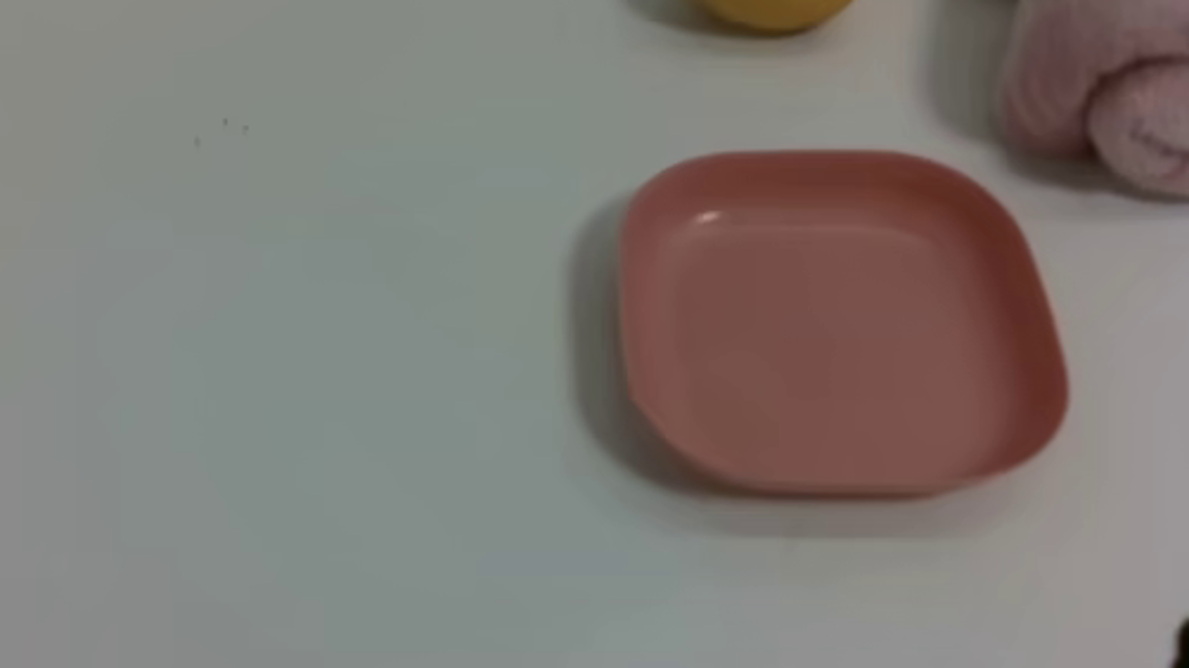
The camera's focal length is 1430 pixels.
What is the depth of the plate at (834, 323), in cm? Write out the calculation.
Real span ≈ 13.4 cm
Edges: (621, 323), (1055, 323)
Apparent span = 1055 - 621 = 434 px
Distance = focal length · real span / apparent span = 1430 · 13.4 / 434 = 44.2 cm
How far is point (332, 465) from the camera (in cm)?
42.4
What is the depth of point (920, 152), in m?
0.520
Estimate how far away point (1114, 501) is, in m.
0.426
